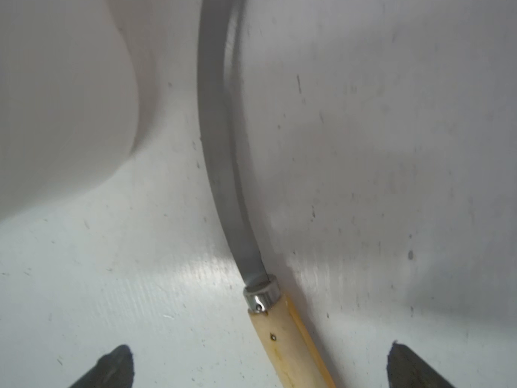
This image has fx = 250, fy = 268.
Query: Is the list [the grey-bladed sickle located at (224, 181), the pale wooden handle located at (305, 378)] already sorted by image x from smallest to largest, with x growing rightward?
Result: yes
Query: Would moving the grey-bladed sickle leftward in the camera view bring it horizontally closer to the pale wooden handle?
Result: no
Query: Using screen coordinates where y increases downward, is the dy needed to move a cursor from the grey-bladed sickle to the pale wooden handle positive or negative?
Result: positive
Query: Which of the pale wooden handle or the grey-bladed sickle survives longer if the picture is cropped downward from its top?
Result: the pale wooden handle
